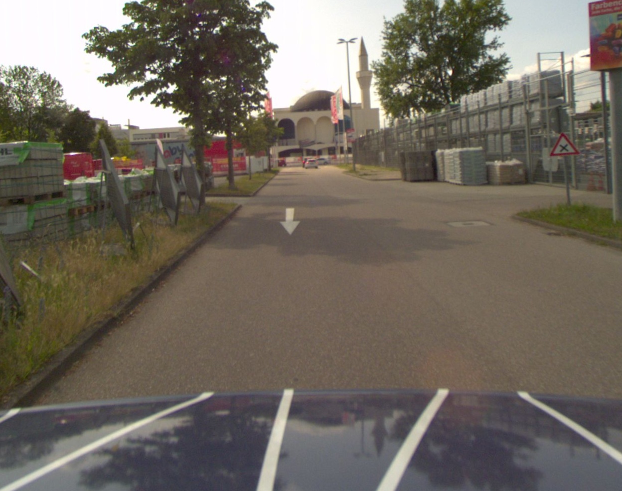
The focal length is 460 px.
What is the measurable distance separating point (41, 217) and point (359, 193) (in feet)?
46.2

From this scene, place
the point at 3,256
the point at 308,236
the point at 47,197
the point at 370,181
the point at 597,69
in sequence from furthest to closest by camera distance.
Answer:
1. the point at 370,181
2. the point at 308,236
3. the point at 597,69
4. the point at 47,197
5. the point at 3,256

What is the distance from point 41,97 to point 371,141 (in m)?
52.7

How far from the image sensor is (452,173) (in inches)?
851

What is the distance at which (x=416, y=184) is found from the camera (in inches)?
900

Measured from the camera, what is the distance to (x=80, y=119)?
65.4 meters

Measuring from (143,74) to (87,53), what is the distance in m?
1.47

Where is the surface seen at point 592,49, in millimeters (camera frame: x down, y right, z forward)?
(-3434, 4917, 7766)

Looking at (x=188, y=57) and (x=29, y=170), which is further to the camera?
(x=188, y=57)

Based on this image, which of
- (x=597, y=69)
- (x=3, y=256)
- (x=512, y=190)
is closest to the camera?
(x=3, y=256)

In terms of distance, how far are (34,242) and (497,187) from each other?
1751 centimetres

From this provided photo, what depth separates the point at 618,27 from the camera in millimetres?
7489

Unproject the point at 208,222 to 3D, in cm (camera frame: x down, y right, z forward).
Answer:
(-56, -244, 1070)

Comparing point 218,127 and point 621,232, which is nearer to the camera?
point 621,232

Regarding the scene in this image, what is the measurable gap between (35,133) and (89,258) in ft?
236

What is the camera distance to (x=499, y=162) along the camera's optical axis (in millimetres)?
21969

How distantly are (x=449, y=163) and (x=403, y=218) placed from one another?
1169 centimetres

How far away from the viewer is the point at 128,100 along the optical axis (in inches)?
511

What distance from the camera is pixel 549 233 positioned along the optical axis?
9.00 meters

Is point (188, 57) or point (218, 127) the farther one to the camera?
point (218, 127)

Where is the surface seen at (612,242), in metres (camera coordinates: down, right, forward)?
(-0.09, 4.69, 7.53)

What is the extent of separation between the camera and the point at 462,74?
51.6 m

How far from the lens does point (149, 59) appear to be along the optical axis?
10.8 metres
